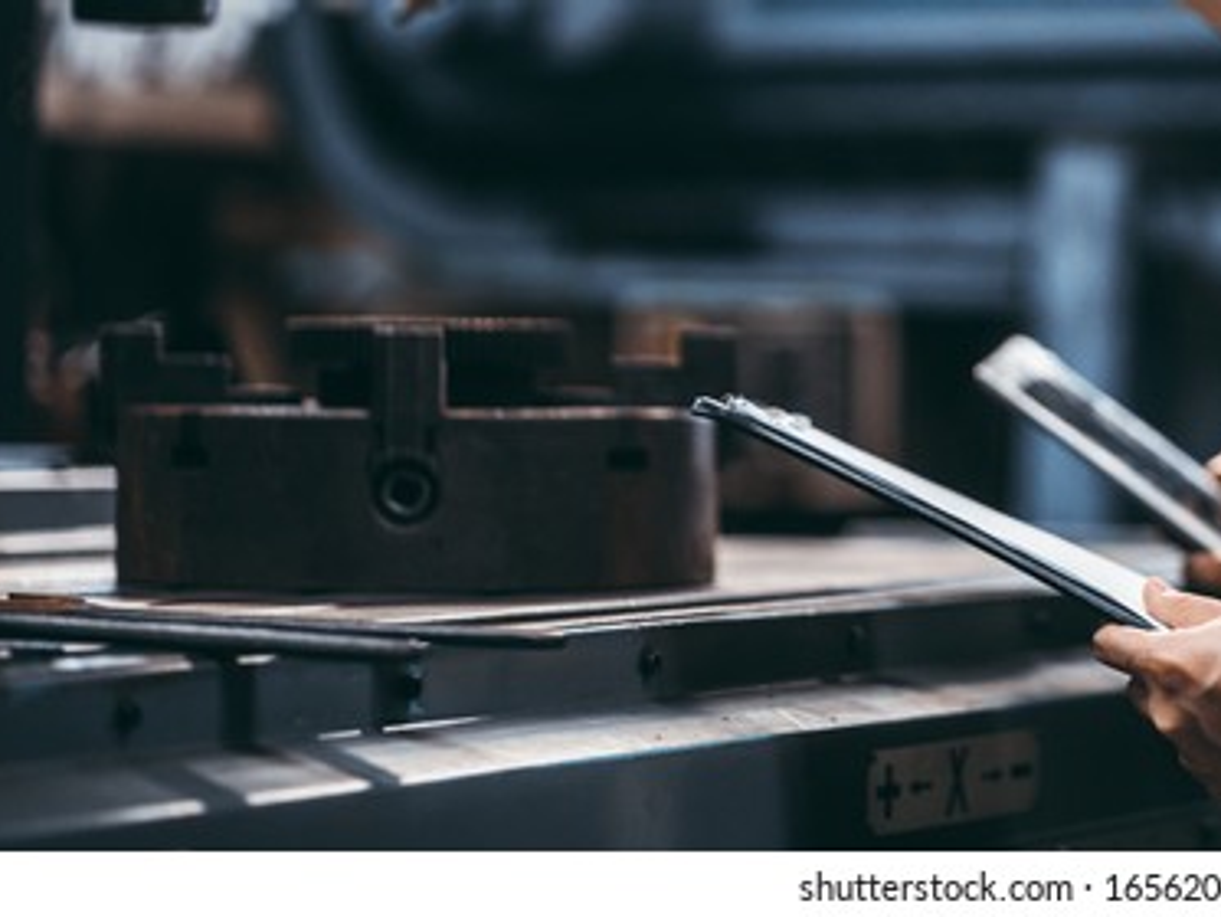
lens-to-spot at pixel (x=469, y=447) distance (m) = 1.82
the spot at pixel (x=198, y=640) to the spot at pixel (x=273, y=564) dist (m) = 0.26
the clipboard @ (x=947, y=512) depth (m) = 1.71
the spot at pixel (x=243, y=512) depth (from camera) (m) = 1.82
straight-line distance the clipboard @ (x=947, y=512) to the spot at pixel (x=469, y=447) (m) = 0.24
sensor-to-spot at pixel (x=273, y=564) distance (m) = 1.83
